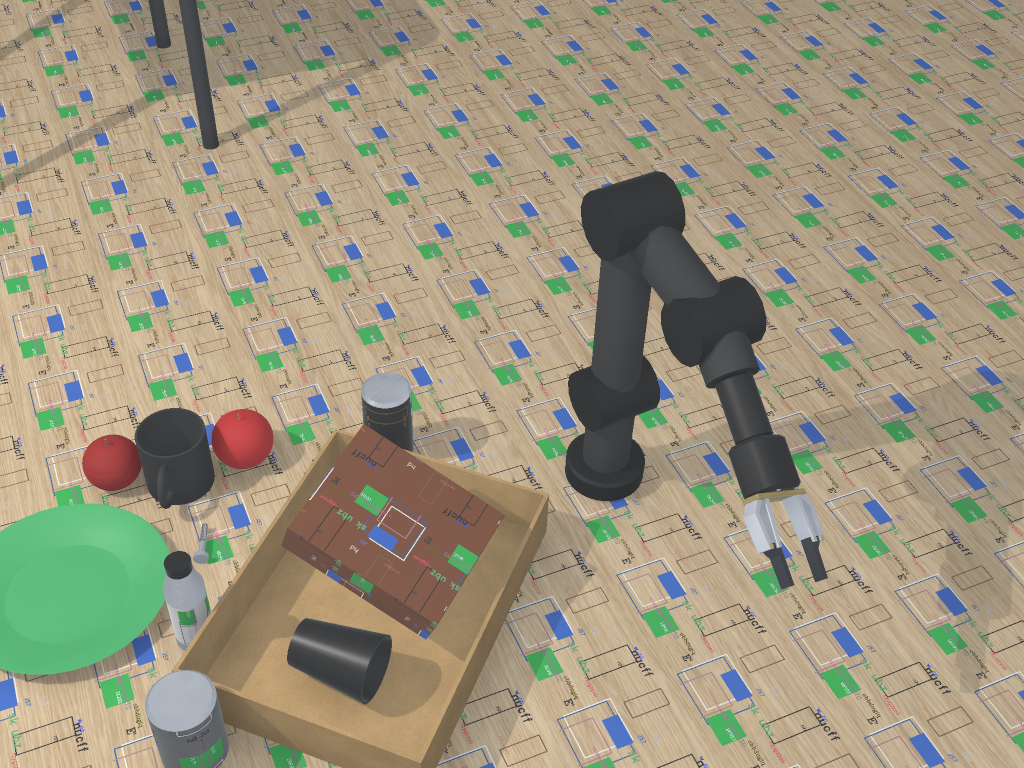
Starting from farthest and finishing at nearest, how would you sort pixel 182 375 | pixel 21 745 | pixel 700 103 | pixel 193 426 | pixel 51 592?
pixel 700 103 > pixel 182 375 > pixel 193 426 > pixel 51 592 > pixel 21 745

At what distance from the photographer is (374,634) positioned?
142.1cm

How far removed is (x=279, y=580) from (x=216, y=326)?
50.0 cm

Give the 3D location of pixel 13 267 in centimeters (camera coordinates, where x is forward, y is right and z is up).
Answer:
(198.4, -79.0, 18.5)

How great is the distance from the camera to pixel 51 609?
1519mm

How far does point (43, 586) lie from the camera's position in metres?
1.542

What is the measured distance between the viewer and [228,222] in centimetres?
208.4

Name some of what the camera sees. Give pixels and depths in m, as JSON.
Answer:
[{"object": "can", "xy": [389, 408], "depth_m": 1.622}, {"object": "mug", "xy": [179, 470], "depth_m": 1.603}]

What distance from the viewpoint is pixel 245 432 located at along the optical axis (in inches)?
64.83

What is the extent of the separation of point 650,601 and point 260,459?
0.547m

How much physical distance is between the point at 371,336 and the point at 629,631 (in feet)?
2.077

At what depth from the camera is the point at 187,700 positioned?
1.316 m

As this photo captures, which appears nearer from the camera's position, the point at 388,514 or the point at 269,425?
the point at 388,514

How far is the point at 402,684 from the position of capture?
4.789 ft

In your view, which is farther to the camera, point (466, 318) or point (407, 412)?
point (466, 318)

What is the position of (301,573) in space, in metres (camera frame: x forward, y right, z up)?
(1.570, -0.264, -0.238)

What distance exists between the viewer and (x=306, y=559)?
144.5 centimetres

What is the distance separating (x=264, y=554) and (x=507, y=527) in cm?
31.5
